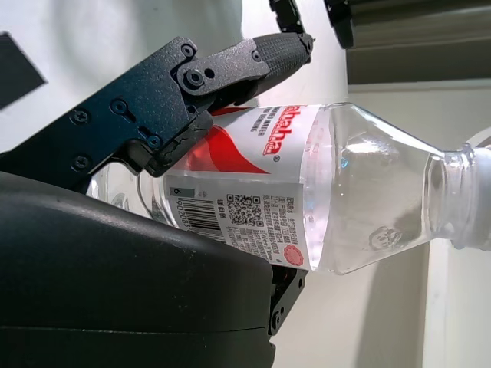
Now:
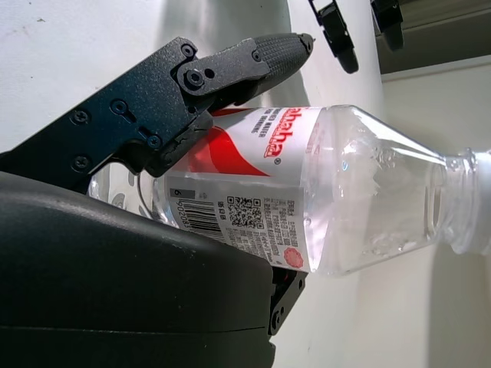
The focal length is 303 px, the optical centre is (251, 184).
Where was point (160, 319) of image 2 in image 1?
on the gripper
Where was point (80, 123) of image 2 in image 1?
on the gripper
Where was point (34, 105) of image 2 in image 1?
out of view
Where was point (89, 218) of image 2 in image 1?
on the gripper
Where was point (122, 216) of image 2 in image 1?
on the gripper
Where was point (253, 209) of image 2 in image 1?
moved
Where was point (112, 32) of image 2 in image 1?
out of view
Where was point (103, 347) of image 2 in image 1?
on the gripper
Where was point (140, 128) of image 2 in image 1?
on the gripper
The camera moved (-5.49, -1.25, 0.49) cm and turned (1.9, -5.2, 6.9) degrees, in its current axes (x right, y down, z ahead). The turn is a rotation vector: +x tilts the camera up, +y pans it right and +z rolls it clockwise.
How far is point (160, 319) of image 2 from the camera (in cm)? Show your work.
Same point in image 1: it moves with the camera, so can't triangulate
Depth ≈ 5.9 cm
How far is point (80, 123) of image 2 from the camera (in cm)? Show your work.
Same point in image 1: it moves with the camera, so can't triangulate
Depth ≈ 6.9 cm
